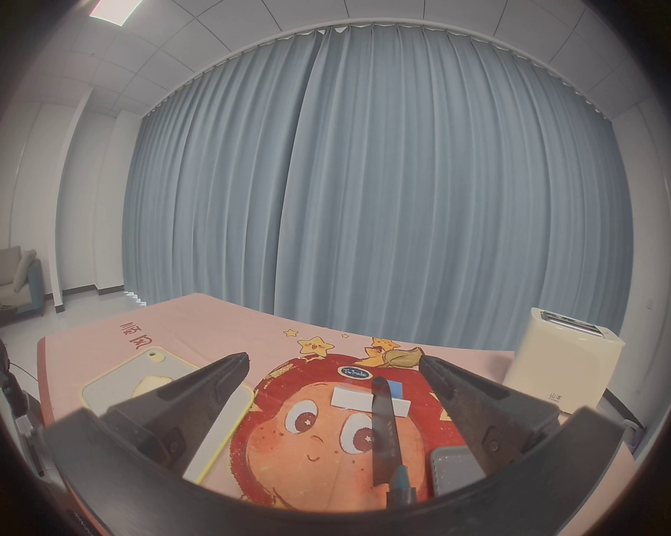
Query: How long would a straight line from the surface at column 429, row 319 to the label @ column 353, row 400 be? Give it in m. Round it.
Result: 0.83
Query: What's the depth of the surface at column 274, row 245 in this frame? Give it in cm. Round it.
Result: 104
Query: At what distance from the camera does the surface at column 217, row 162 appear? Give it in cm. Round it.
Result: 107
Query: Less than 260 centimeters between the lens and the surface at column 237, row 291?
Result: yes
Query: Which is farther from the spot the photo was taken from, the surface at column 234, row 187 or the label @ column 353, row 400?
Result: surface at column 234, row 187
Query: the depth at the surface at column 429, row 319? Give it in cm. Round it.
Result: 89
